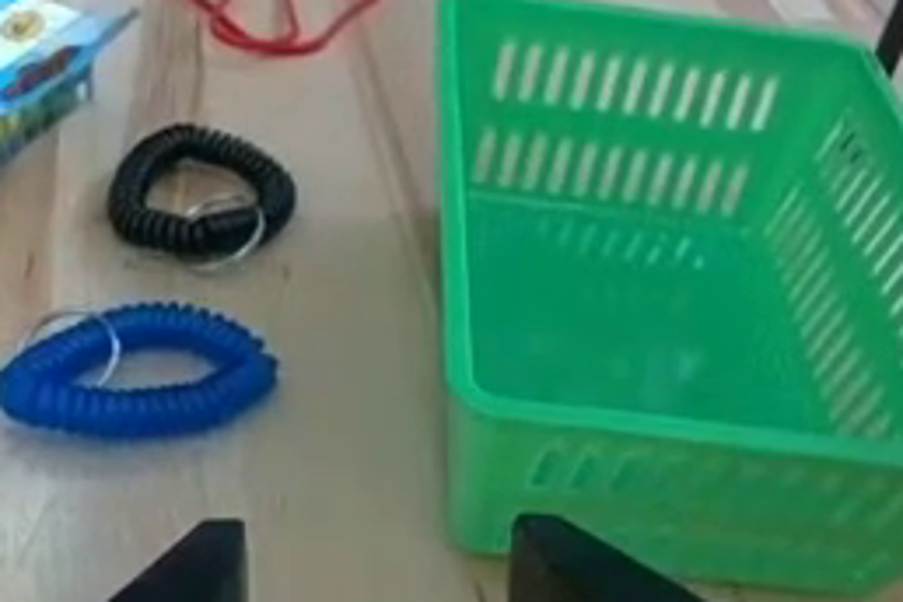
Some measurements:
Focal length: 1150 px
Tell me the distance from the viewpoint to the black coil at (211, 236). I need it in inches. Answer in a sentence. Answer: The z-distance from the camera to the black coil at (211, 236) is 11.4 in.
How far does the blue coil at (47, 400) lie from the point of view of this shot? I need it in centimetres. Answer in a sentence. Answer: The range from the camera to the blue coil at (47, 400) is 24.2 cm.
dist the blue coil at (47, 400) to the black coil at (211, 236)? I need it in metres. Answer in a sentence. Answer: A string stretched from the blue coil at (47, 400) to the black coil at (211, 236) would measure 0.070 m.
